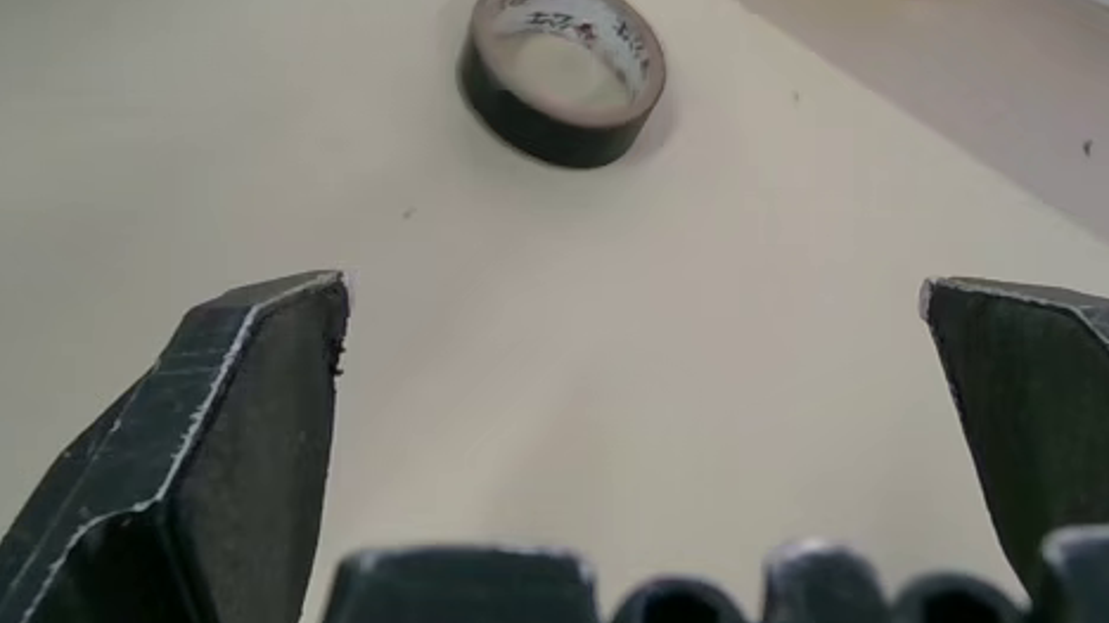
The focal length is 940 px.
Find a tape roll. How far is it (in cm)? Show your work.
Pixel: (579, 136)
Opposite edges: (467, 37), (658, 101)
Span in pixels = √((658 - 467)² + (101 - 37)²) = 201 px
Actual span ≈ 5.1 cm
Distance = focal length × actual span / span in pixels = 940 × 5.1 / 201 = 23.9 cm
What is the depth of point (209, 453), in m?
0.06
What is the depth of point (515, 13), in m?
0.24
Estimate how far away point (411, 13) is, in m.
0.25
